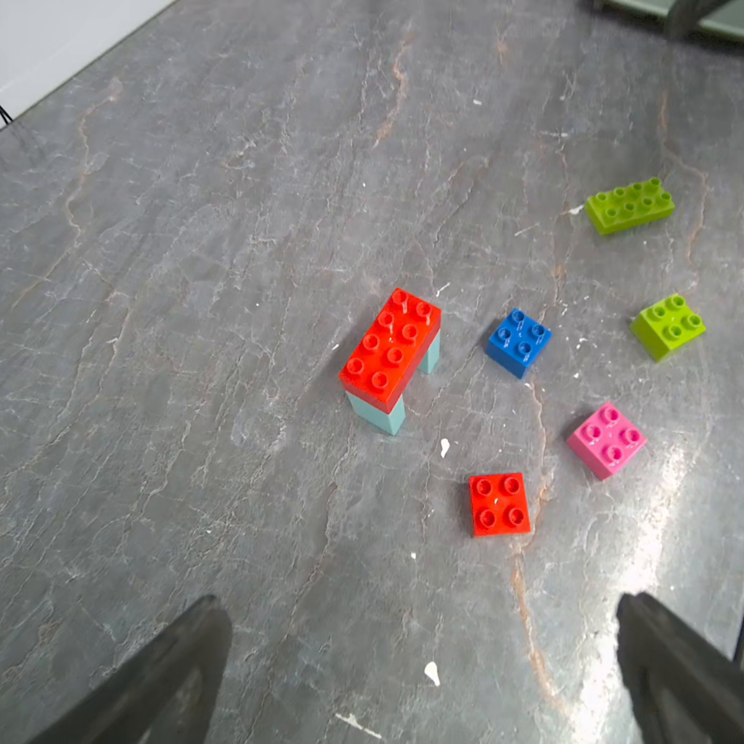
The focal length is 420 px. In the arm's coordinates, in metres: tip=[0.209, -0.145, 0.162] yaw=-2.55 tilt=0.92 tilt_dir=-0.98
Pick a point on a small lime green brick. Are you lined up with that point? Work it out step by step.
Small lime green brick: at (668, 323)
Going straight down, the gripper lands at: (424, 598)
Gap right in the image ~ 0.168 m
Gap up in the image ~ 0.156 m
Image right, in the arm's axes = (cos(yaw), sin(yaw)) = (cos(-2.55), sin(-2.55)) = (-0.830, -0.558)
Image up, in the arm's axes = (-sin(yaw), cos(yaw)) = (0.558, -0.830)
Move = gap right * image right + gap up * image up = 0.168 * (-0.830, -0.558) + 0.156 * (0.558, -0.830) = (-0.052, -0.223) m
Target = tip + move = (0.209, -0.145) + (-0.052, -0.223) = (0.157, -0.368) m
Distance to move = sqrt((-0.052)**2 + (-0.223)**2) = 0.229 m
Lined up (within 0.02 m)? 0.229 >= 0.02, so no
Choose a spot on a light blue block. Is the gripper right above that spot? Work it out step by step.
Light blue block: at (386, 422)
Going straight down, the gripper lands at: (424, 598)
Gap right in the image ~ -0.022 m
Gap up in the image ~ 0.092 m
Image right, in the arm's axes = (cos(yaw), sin(yaw)) = (cos(-2.55), sin(-2.55)) = (-0.830, -0.558)
Image up, in the arm's axes = (-sin(yaw), cos(yaw)) = (0.558, -0.830)
Move = gap right * image right + gap up * image up = -0.022 * (-0.830, -0.558) + 0.092 * (0.558, -0.830) = (0.070, -0.064) m
Target = tip + move = (0.209, -0.145) + (0.070, -0.064) = (0.279, -0.209) m
Distance to move = sqrt(0.070**2 + (-0.064)**2) = 0.095 m
Lined up (within 0.02 m)? 0.095 >= 0.02, so no
